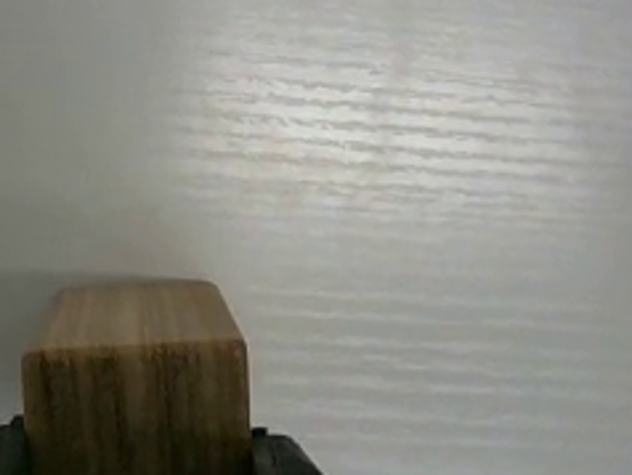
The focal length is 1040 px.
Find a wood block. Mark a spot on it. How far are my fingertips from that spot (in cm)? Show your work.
Where the fingertips would meet: at (143, 452), depth ≈ 14.9 cm
Wood block: at (136, 386), depth ≈ 13.7 cm
Ahead = object depth - fingertip depth = 13.7 - 14.9 = -1.2 cm
Right of the fingertips ≈ 0.0 cm
Down from the fingertips ≈ -1.0 cm
Straight-line distance = sqrt(ahead^2 + right^2 + down^2) = sqrt((-1.2)^2 + 0.0^2 + (-1.0)^2) = 1.6 cm
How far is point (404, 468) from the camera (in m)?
0.203
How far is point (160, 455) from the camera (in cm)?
13.9
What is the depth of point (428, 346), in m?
0.199
